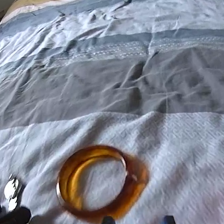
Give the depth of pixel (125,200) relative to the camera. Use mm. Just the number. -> 166
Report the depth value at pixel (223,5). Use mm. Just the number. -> 503
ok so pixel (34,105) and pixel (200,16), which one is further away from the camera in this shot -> pixel (200,16)
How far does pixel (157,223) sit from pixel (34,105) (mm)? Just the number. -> 249
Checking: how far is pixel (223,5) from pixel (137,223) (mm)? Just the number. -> 602
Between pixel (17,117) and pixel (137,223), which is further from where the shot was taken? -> pixel (17,117)
